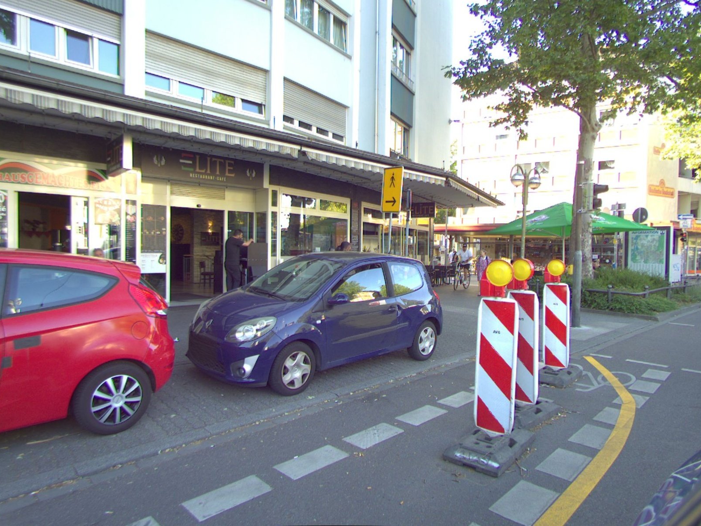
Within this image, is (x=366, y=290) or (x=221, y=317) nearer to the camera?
(x=221, y=317)

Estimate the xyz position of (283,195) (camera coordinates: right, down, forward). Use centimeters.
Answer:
(-188, -181, 1203)

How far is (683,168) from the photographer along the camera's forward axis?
33.9m

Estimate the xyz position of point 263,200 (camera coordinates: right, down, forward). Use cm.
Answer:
(-227, -157, 1129)

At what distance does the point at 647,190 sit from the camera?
29686 millimetres

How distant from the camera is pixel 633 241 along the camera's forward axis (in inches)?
648

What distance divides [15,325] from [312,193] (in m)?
9.75

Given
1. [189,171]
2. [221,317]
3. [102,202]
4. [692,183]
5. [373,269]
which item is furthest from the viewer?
[692,183]

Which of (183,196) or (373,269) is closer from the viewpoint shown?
(373,269)

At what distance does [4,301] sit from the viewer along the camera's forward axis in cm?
303

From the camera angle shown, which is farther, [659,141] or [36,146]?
[659,141]

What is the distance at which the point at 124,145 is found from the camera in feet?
24.4

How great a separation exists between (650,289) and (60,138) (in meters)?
13.7

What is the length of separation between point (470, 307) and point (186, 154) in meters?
7.82

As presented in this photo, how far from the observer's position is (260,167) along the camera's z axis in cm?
1090

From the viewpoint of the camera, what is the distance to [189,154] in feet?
31.7

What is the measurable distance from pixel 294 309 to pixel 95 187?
6.10m

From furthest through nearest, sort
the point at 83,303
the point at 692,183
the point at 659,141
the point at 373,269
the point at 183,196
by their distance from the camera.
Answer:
the point at 692,183, the point at 659,141, the point at 183,196, the point at 373,269, the point at 83,303

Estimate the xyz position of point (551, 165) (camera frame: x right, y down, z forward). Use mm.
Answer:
(14724, -6937, 32408)

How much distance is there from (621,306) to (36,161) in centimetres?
1320

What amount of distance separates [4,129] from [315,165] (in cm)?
642

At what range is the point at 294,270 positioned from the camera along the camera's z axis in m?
5.54

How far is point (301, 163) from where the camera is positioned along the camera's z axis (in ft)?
37.3
